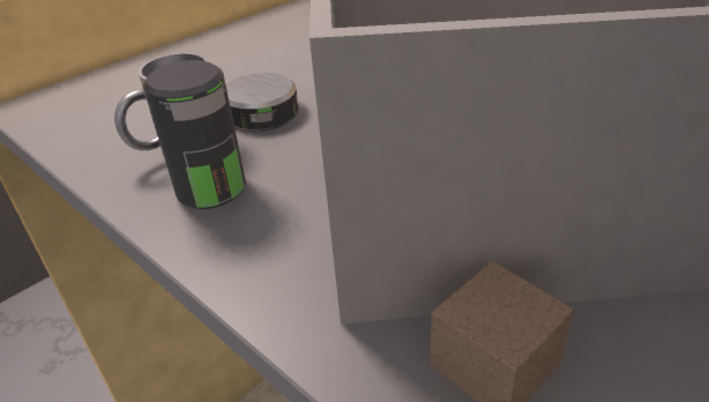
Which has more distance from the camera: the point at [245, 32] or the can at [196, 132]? The point at [245, 32]
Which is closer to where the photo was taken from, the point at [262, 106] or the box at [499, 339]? The box at [499, 339]
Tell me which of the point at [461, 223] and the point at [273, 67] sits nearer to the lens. The point at [461, 223]
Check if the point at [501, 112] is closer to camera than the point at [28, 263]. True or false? True
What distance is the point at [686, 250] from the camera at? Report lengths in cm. 40.4cm
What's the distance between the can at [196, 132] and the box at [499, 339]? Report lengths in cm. 30.1cm
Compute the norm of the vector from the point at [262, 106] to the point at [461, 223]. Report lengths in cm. 32.9cm
